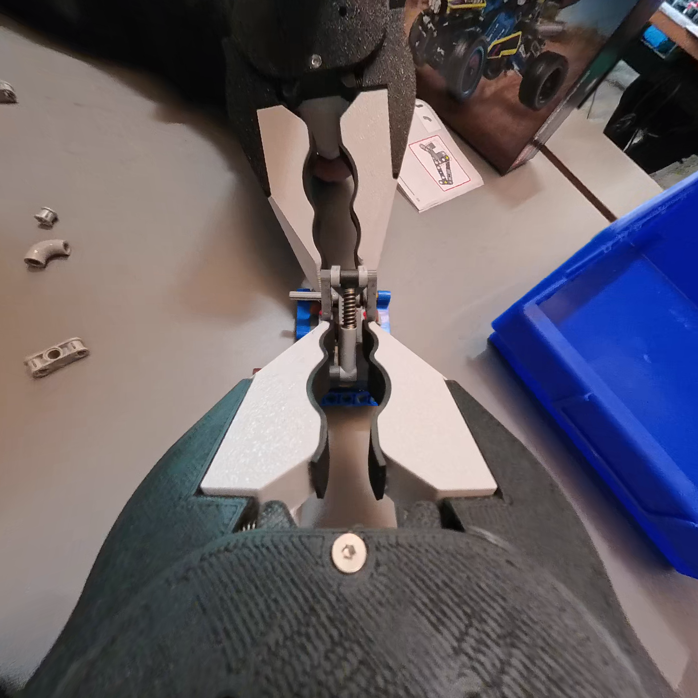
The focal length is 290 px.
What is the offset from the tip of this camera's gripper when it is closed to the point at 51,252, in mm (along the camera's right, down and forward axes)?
(-165, -39, 9)

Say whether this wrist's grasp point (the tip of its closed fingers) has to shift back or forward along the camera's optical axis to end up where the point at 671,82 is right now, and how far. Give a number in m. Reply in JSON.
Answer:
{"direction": "forward", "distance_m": 0.880}

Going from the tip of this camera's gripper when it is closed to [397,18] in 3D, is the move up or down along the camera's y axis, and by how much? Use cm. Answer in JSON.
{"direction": "up", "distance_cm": 14.1}

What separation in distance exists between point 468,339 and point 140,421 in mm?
211

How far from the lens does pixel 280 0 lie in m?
0.134

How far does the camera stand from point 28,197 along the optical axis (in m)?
0.175

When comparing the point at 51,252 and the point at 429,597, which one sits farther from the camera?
the point at 51,252

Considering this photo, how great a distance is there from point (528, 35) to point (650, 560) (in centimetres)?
40.6

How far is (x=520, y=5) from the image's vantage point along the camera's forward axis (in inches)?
9.50

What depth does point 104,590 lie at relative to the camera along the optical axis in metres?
0.048

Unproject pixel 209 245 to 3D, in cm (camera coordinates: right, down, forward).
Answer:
(-9.2, -6.9, 19.4)

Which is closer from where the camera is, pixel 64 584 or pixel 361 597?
pixel 361 597

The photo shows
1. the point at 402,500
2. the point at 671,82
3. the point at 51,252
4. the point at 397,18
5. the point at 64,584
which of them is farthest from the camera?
the point at 671,82

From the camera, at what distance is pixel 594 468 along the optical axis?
19.6 centimetres

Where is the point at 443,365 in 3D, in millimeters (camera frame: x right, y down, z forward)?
(66, 12, 205)

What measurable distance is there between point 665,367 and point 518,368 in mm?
168

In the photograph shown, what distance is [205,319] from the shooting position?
0.174 meters

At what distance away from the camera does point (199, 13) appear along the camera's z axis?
193 millimetres

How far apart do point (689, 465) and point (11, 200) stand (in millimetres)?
491

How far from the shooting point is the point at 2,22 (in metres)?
0.223

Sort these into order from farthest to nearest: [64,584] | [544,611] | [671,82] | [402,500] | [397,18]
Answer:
[671,82] > [397,18] > [64,584] > [402,500] > [544,611]

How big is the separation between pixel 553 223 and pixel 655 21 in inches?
53.95

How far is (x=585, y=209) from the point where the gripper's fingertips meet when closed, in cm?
36.0

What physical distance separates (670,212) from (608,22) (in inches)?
7.21

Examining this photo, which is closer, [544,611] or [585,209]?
[544,611]

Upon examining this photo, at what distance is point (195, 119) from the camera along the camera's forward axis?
9.29 inches

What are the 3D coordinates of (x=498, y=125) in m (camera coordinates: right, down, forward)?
(0.151, -0.226, 0.296)
